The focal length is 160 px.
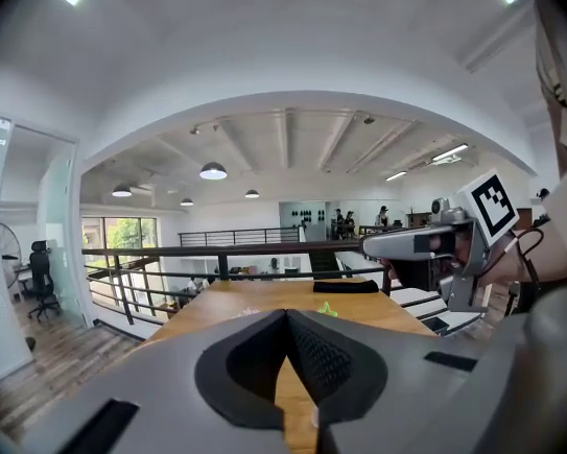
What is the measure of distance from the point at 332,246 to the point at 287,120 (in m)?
3.717

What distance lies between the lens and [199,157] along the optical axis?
4470mm

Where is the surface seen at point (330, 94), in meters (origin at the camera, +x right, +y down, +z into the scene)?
(0.372, -1.081, 1.035)

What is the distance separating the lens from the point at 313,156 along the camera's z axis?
5555 millimetres

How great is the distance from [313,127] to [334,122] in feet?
1.899

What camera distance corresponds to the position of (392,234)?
15.1 centimetres

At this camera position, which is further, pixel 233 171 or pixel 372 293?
pixel 233 171

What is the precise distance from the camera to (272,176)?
22.054 feet

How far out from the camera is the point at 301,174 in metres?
6.780

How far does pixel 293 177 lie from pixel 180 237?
609.6 centimetres

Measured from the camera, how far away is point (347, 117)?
3.025m

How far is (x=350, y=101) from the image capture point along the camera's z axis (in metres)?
1.091

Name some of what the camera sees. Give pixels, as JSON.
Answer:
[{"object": "star", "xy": [325, 308]}]

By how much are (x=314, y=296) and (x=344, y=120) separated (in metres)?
4.002

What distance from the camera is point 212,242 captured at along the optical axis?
23.128ft

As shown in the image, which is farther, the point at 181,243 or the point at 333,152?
the point at 181,243

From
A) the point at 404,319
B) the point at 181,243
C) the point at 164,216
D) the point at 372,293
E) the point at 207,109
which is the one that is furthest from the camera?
the point at 181,243

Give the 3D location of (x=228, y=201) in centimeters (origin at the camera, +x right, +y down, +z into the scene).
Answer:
(-245.3, -112.1, 675.5)
